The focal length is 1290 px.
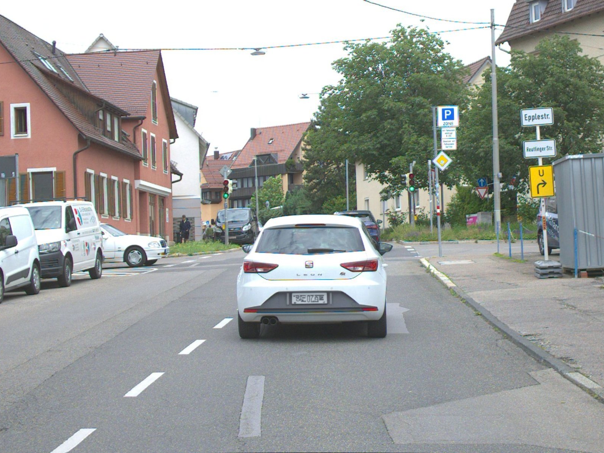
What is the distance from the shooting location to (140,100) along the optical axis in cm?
5907

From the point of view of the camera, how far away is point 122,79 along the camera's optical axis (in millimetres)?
60654

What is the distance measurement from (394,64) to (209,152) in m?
15.1

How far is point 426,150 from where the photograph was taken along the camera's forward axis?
62.9 m

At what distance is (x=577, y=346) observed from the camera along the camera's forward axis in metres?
13.7

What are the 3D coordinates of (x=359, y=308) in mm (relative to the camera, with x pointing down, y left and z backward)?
(883, -627, -14048)

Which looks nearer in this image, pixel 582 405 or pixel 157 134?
pixel 582 405

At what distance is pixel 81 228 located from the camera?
96.4 feet

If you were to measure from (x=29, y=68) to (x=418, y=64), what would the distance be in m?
22.9

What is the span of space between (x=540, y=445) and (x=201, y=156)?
69712 millimetres

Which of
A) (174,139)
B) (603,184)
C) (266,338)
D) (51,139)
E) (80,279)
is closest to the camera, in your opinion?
(266,338)

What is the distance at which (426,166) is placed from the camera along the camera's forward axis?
6037cm

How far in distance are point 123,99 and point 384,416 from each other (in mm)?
46005

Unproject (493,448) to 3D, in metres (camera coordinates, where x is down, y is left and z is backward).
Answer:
(1.45, -1.25, -8.47)

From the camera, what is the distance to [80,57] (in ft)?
204

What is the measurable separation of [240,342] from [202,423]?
18.9 ft

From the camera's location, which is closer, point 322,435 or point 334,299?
point 322,435

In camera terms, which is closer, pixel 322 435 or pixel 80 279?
pixel 322 435

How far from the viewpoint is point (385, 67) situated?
211 feet

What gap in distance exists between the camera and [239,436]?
29.0 feet

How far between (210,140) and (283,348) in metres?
63.8

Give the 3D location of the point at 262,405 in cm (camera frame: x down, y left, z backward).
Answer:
(139, 31, -1018)

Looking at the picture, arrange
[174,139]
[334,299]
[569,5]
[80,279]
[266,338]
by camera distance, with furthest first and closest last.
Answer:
[569,5], [174,139], [80,279], [266,338], [334,299]
